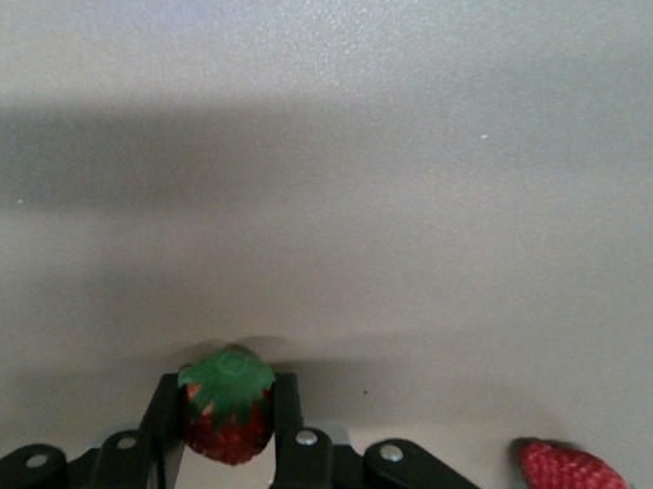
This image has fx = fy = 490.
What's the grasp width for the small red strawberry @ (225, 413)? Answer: That'd be about 2.4 centimetres.
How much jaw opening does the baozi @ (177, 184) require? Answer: I don't see the baozi anywhere in the frame.
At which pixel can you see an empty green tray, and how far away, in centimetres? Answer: This image doesn't seem to have an empty green tray in it.
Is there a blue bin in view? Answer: nope
